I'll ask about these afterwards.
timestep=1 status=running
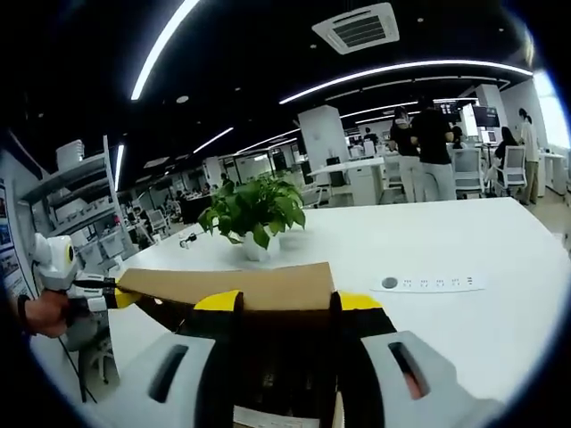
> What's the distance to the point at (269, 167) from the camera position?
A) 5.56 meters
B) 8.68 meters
A) 5.56 meters
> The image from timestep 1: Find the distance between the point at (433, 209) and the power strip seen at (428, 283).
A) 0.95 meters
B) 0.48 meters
B) 0.48 meters
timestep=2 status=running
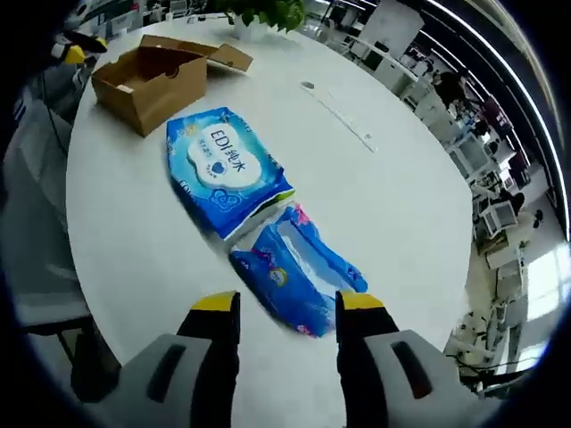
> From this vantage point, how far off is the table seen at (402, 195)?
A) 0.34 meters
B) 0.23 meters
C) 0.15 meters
A) 0.34 meters
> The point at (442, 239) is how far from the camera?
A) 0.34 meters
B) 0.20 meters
A) 0.34 meters
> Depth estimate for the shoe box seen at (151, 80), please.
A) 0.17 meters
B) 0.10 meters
A) 0.17 meters
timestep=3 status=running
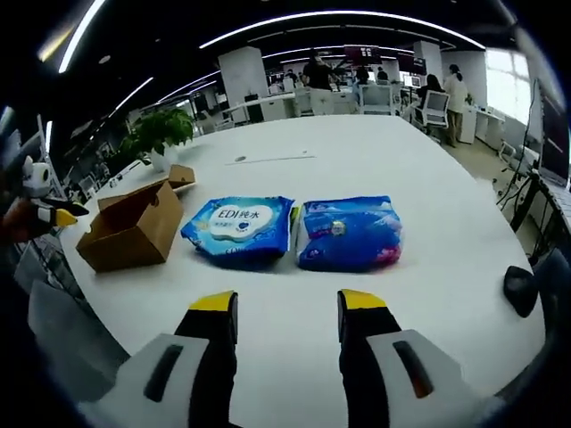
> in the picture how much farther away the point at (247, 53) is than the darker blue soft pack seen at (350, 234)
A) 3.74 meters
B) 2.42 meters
A) 3.74 meters
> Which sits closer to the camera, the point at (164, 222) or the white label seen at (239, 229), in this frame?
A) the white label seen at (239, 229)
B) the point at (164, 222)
A) the white label seen at (239, 229)
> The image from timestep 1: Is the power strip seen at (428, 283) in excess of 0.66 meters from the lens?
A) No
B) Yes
A) No
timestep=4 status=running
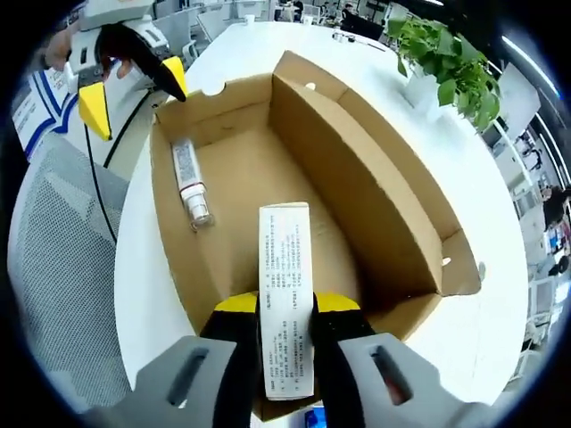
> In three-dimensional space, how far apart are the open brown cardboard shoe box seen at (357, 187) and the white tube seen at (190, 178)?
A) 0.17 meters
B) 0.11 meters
A) 0.17 meters
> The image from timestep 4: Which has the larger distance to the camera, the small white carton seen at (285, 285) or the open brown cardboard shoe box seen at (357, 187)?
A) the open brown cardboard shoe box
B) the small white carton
A) the open brown cardboard shoe box
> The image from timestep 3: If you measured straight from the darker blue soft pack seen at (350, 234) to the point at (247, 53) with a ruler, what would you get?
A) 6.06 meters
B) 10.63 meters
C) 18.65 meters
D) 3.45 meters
A) 6.06 meters
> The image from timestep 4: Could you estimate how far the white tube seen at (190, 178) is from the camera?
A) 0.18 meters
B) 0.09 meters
A) 0.18 meters
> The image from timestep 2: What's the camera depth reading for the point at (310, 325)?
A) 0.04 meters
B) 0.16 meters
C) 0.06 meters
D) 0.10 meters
B) 0.16 meters
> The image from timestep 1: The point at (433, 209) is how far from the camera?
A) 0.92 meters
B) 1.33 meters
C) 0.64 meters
C) 0.64 meters
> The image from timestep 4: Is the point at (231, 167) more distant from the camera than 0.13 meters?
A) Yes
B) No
A) Yes
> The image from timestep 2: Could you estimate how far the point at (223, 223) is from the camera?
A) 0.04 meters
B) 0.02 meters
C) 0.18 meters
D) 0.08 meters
C) 0.18 meters
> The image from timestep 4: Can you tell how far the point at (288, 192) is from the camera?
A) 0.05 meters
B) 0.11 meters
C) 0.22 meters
C) 0.22 meters
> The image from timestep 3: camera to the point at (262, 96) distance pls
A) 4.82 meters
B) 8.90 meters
A) 4.82 meters
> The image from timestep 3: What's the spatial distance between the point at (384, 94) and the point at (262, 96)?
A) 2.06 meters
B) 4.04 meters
B) 4.04 meters
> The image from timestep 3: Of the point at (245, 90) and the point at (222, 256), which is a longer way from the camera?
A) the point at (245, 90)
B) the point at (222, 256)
A) the point at (245, 90)
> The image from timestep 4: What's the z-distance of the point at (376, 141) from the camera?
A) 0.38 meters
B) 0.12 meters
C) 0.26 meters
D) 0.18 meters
C) 0.26 meters
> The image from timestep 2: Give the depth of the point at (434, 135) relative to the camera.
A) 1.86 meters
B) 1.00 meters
A) 1.86 meters
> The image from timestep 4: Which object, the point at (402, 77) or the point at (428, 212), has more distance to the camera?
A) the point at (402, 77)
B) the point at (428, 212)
A) the point at (402, 77)
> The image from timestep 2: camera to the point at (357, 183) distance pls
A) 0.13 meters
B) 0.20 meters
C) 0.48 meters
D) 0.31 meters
D) 0.31 meters
